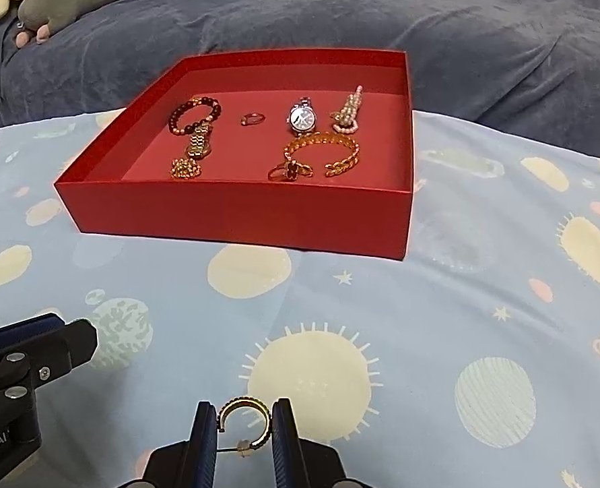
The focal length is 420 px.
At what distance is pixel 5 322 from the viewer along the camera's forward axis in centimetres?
23.0

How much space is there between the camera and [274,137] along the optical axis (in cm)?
35.8

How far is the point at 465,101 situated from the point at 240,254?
2.078ft

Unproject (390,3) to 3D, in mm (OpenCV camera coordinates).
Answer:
(192, -481, 714)

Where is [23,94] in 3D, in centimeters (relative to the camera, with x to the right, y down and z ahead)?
(-75.2, -45.8, 93.0)

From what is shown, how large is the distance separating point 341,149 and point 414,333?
0.18 meters

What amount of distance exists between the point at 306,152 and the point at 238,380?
0.20m

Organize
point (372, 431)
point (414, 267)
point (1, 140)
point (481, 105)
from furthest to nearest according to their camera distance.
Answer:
point (481, 105), point (1, 140), point (414, 267), point (372, 431)

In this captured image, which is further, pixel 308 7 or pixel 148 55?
pixel 148 55

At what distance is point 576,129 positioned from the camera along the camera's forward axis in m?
0.65

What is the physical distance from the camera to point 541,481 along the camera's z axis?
14.6 centimetres

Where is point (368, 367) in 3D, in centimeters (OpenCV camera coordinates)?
(3.5, 6.0, 19.7)

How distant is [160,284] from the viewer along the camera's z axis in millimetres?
245

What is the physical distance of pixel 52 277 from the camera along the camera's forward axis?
0.26 m

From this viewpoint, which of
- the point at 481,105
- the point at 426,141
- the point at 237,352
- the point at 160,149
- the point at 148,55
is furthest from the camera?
the point at 148,55

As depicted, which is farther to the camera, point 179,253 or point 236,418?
point 179,253

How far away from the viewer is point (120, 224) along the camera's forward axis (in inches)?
10.73

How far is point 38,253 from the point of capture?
278mm

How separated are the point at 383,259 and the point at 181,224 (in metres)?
0.13

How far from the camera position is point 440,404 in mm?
180

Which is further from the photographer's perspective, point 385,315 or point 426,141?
point 426,141

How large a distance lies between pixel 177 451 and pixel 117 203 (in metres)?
0.21

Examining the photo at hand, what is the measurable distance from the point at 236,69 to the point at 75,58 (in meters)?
0.71
